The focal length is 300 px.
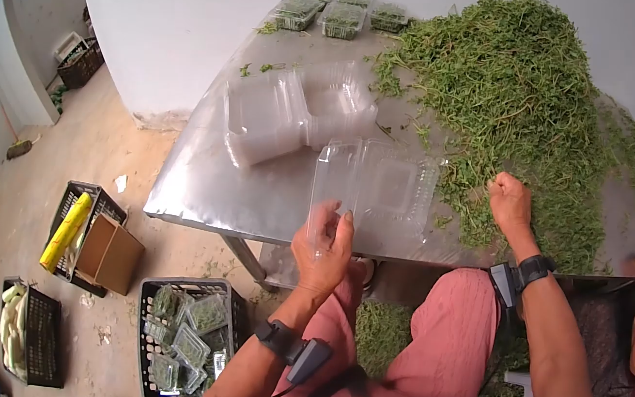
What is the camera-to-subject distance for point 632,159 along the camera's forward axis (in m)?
0.558

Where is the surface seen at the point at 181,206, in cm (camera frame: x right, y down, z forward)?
(-22.8, 1.1, 45.9)

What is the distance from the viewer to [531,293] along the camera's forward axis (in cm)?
31.8

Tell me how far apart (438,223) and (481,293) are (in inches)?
5.25

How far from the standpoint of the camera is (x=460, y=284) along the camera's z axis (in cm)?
38.9

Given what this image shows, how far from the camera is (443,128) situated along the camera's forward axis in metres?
0.551

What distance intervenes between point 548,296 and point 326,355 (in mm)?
309

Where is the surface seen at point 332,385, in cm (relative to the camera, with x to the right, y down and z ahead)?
(1.0, 30.7, 42.3)

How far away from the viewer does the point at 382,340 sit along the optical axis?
1.041 meters

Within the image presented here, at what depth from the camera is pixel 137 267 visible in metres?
1.233

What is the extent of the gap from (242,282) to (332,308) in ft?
2.554

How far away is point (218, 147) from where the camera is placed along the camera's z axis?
0.511 m

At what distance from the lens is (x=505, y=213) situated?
1.278 ft

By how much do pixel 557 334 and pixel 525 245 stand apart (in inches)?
5.61

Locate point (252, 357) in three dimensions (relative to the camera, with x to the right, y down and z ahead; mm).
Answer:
(-89, 190, 324)

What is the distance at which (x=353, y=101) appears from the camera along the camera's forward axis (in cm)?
48.8

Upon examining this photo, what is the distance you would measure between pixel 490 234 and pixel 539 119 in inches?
11.61
